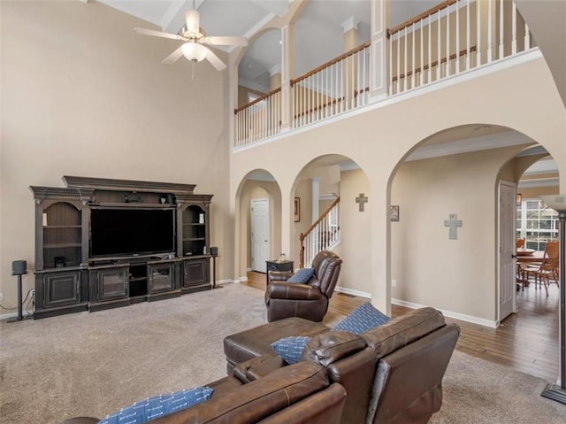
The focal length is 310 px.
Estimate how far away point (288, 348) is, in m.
1.830
